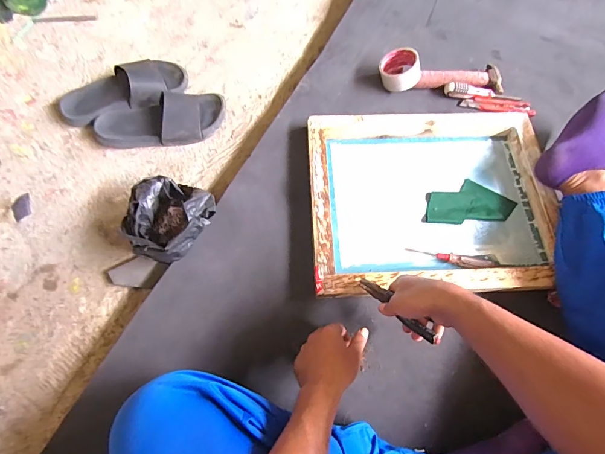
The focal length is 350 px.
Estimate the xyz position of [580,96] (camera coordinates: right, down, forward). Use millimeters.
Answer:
(609, -286, 777)

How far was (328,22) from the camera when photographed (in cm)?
92.1

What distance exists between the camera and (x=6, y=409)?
1.937 ft

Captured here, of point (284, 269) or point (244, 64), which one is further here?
point (244, 64)

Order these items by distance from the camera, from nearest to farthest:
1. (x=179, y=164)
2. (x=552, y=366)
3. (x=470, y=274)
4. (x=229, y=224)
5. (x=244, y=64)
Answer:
(x=552, y=366), (x=470, y=274), (x=229, y=224), (x=179, y=164), (x=244, y=64)

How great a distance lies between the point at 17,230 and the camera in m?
0.695

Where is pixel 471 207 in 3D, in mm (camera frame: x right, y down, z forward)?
(328, -38, 689)

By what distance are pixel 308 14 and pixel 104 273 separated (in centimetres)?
80.0

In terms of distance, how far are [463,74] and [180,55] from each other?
2.181ft

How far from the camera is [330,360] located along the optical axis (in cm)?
50.2

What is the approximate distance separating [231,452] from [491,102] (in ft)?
2.682

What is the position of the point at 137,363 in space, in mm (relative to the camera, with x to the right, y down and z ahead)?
(-272, 226, 586)

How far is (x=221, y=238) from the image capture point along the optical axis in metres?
0.679

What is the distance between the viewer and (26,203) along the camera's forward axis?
2.338 feet

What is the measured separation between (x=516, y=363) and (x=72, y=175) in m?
0.834

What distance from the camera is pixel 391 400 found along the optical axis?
578 mm

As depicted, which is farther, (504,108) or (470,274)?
(504,108)

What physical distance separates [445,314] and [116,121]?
29.27 inches

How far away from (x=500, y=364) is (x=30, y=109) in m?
1.002

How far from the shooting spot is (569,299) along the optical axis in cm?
57.5

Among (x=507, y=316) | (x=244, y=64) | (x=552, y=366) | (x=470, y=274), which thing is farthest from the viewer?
(x=244, y=64)

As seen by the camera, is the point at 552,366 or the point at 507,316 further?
the point at 507,316

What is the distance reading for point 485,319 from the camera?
389 millimetres
